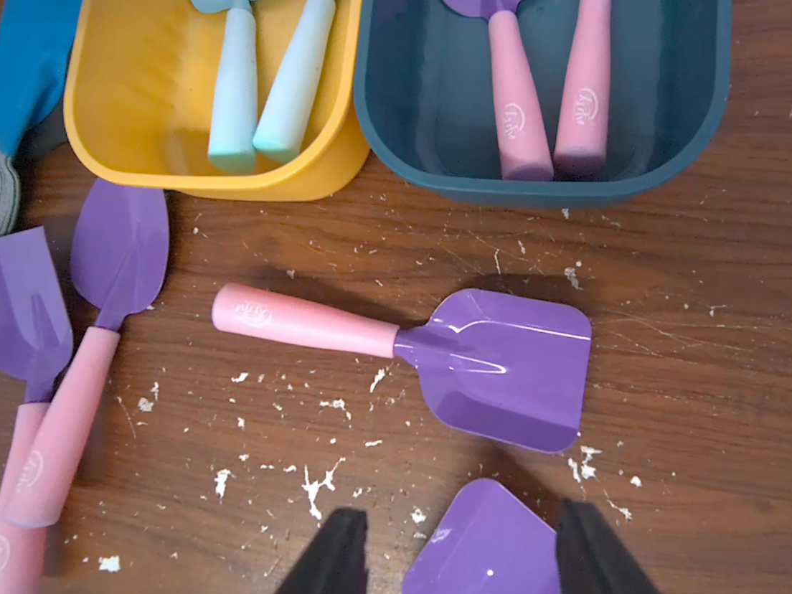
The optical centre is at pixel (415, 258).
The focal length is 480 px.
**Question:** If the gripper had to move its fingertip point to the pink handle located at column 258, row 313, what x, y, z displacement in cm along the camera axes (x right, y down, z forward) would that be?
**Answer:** -10.1, -2.3, 17.4

